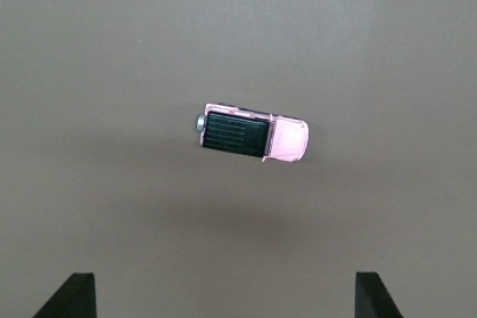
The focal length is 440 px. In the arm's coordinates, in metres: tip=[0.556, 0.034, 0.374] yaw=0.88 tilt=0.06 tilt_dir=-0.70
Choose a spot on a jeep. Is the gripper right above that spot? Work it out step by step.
Jeep: at (253, 136)
Spot straight below the gripper: (245, 126)
Offset right in the image ≈ 0.009 m
Offset up in the image ≈ -0.012 m
Image right, in the arm's axes = (cos(yaw), sin(yaw)) = (cos(0.88), sin(0.88)) = (0.637, 0.771)
Image up, in the arm's axes = (-sin(yaw), cos(yaw)) = (-0.771, 0.637)
Move = offset right × image right + offset up × image up = 0.009 × (0.637, 0.771) + (-0.012) × (-0.771, 0.637) = (0.015, -0.001) m
New position = tip + move = (0.556, 0.034) + (0.015, -0.001) = (0.571, 0.033) m
Distance to move = √(0.015² + (-0.001)²) = 0.015 m
Lined up (within 0.02 m)? 0.015 < 0.02, so yes
